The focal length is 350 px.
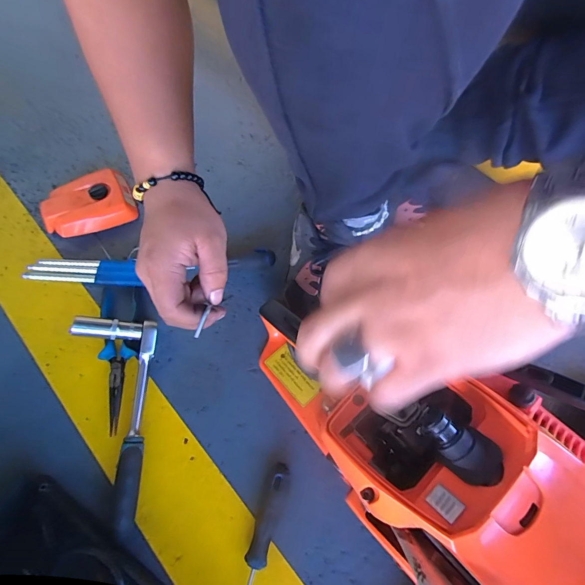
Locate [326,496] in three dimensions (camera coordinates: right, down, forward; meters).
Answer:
(0.039, 0.234, 0.401)

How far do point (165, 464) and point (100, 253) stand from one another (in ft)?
1.042

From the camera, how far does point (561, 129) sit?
0.302 m

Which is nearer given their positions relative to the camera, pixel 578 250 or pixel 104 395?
pixel 578 250

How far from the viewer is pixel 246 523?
38.9 cm

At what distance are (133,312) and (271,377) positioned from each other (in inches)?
8.11

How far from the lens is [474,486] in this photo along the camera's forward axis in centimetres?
22.2

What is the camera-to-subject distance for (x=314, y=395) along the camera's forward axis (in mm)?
413

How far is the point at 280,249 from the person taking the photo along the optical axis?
51.6 cm

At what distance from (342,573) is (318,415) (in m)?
0.163

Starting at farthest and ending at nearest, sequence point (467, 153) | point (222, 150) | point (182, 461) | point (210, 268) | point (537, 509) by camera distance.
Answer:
1. point (222, 150)
2. point (182, 461)
3. point (467, 153)
4. point (210, 268)
5. point (537, 509)

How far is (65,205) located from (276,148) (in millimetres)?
339

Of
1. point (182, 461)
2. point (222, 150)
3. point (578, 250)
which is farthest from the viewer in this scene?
point (222, 150)

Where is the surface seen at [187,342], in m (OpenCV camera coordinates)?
(-0.140, 0.067, 0.470)

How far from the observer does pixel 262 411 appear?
1.429 ft

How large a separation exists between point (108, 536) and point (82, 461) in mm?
97

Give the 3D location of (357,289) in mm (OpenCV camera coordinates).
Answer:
(34, -2, 184)

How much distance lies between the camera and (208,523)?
0.392m

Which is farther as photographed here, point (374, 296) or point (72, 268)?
point (72, 268)

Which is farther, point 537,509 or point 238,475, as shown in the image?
point 238,475

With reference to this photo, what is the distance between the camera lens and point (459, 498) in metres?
0.221

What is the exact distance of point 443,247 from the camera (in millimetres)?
157

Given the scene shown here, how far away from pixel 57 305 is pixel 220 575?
0.402 m
